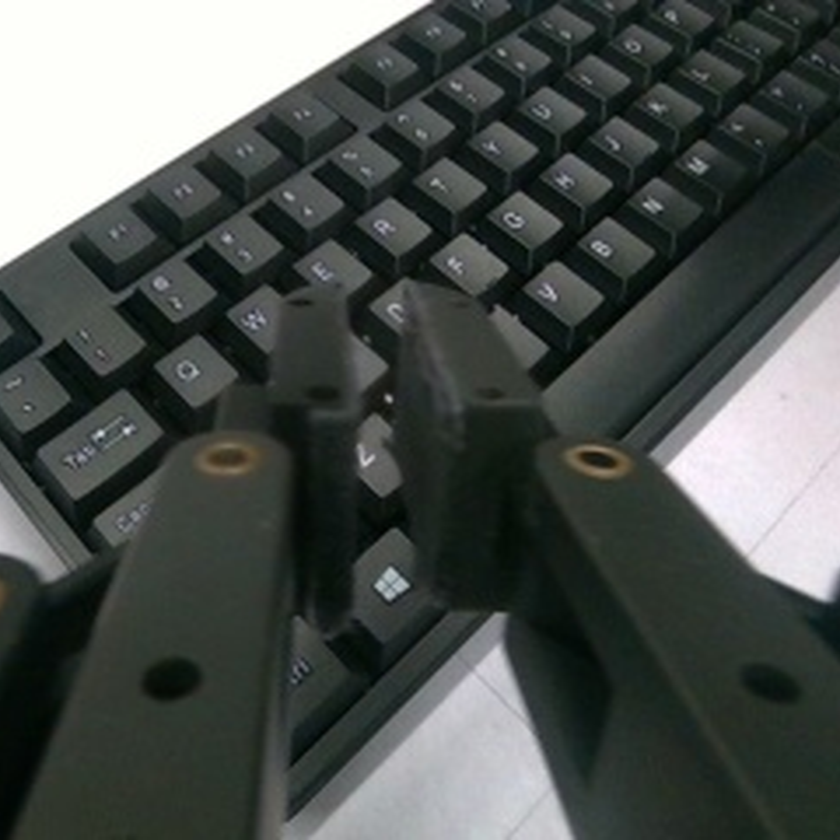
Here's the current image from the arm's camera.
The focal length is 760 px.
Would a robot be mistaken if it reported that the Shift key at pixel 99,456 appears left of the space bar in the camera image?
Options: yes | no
no
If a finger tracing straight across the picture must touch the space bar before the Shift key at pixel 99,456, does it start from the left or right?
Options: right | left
right
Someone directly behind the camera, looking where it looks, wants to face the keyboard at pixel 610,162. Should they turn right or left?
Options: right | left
right
